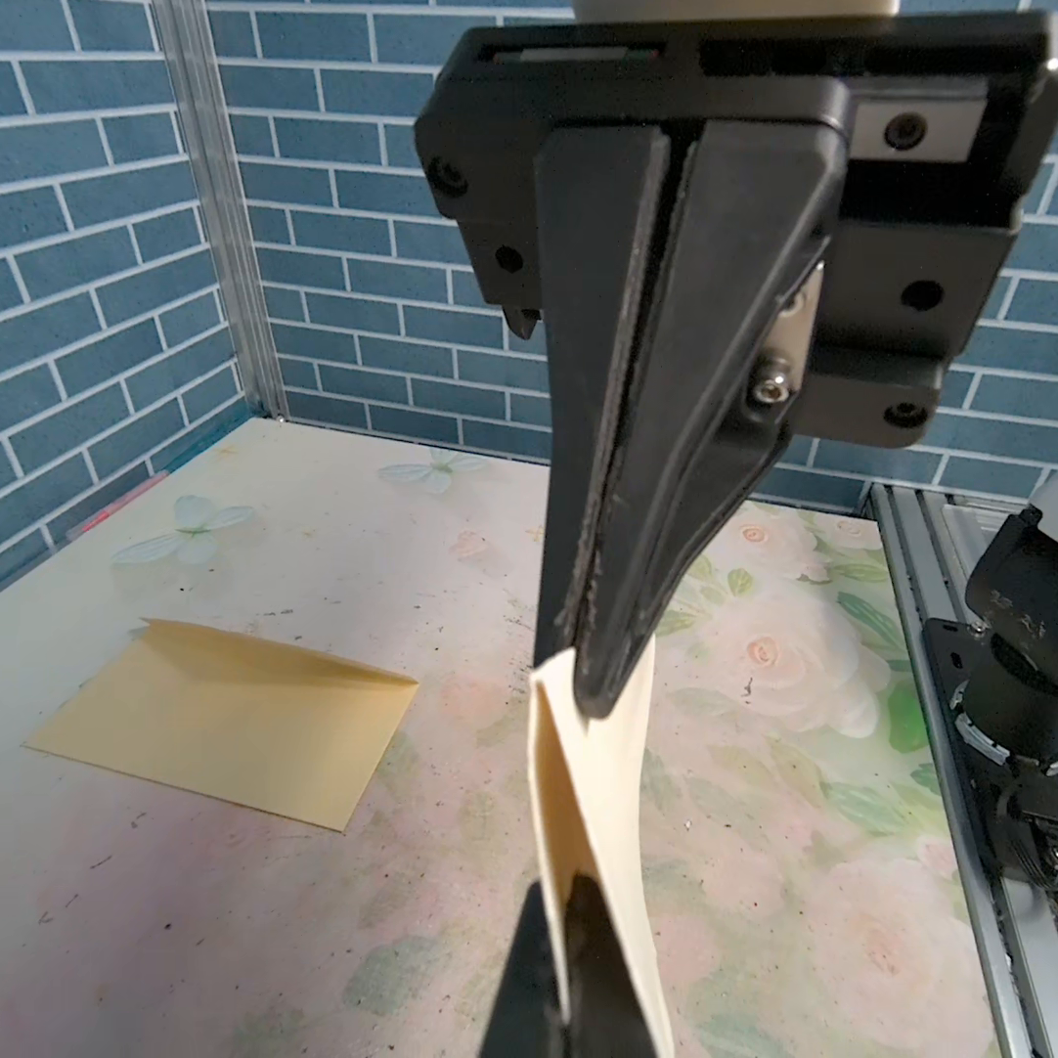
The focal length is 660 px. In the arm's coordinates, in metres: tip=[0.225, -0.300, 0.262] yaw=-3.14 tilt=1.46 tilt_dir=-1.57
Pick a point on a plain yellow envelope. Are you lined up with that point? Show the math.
Plain yellow envelope: pixel (221, 713)
Where the gripper would land, going straight down: (551, 908)
Gap right in the picture ≈ -0.217 m
Gap up in the picture ≈ 0.259 m
Picture right, in the arm's axes = (cos(yaw), sin(yaw)) = (cos(-3.14), sin(-3.14)) = (-1.000, -0.002)
Picture up, in the arm's axes = (-sin(yaw), cos(yaw)) = (0.002, -1.000)
Move = gap right * picture right + gap up * picture up = -0.217 * (-1.000, -0.002) + 0.259 * (0.002, -1.000) = (0.218, -0.259) m
Target = tip + move = (0.225, -0.300) + (0.218, -0.259) = (0.443, -0.559) m
Distance to move = sqrt(0.218^2 + (-0.259)^2) = 0.339 m
Lined up (within 0.02 m)? 0.339 >= 0.02, so no
